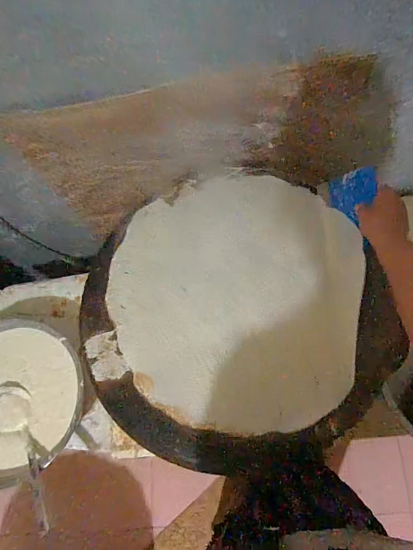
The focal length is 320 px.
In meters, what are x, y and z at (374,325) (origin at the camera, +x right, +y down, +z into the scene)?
(0.255, 0.081, 0.459)

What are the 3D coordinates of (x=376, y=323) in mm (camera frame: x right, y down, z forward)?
(258, 78, 459)

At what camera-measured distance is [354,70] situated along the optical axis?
0.577 m

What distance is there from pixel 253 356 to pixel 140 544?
112.6 centimetres

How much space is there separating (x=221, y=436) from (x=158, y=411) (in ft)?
0.359

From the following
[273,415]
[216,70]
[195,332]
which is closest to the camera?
[273,415]

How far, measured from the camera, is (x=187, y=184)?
67.4 cm

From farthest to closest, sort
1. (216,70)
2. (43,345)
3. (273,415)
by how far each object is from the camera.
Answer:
(43,345) > (216,70) > (273,415)

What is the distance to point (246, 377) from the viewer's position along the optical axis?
1.655ft

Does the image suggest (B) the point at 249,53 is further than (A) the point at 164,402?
Yes

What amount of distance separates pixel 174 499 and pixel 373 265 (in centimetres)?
121.5

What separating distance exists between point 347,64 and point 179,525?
1.478m

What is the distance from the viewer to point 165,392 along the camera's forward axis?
0.512 meters

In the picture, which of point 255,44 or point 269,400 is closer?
point 269,400

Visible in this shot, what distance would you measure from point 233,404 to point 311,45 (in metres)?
0.606

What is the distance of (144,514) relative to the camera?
3.770 feet

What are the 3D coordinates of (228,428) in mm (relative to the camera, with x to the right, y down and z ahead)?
(33, 248, 479)

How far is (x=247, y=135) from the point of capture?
66.2 centimetres

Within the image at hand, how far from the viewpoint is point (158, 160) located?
0.666 m

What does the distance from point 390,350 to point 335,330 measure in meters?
0.084

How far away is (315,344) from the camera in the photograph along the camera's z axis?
49.2 cm

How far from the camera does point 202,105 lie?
24.95 inches

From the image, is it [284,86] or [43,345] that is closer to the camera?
[284,86]
